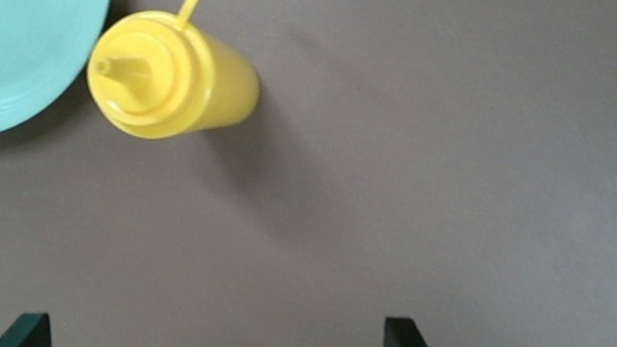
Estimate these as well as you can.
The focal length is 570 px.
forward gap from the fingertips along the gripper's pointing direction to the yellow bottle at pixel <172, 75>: 3.9 cm
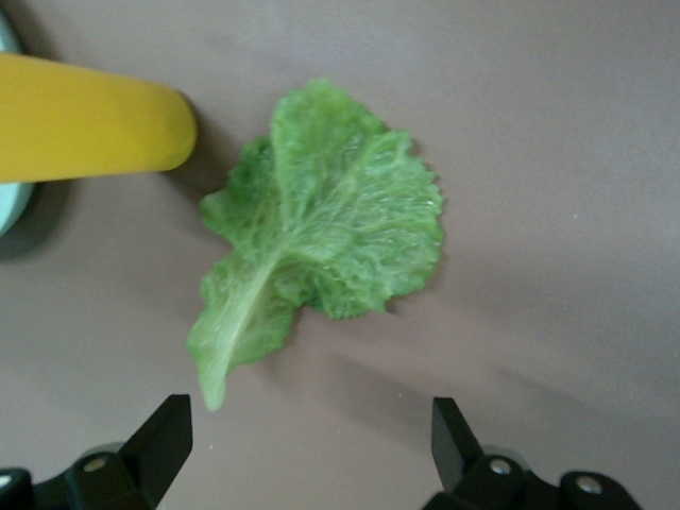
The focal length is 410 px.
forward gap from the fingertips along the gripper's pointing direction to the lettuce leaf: 4.7 cm
